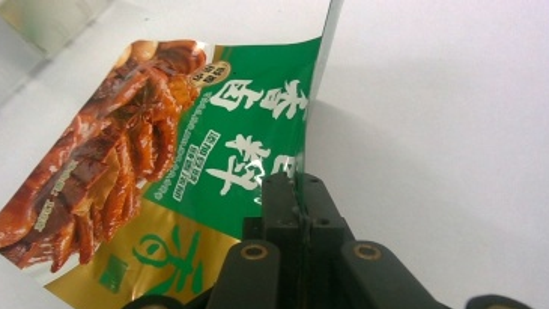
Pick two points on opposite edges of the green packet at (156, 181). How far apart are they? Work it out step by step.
Real size ≈ 18.1 cm
Edge pixels: (64, 300), (264, 45)
Apparent size = √((264 − 64)² + (300 − 45)²) = 324 px
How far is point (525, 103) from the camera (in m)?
0.168
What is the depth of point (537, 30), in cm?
18.6
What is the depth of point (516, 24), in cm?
19.1
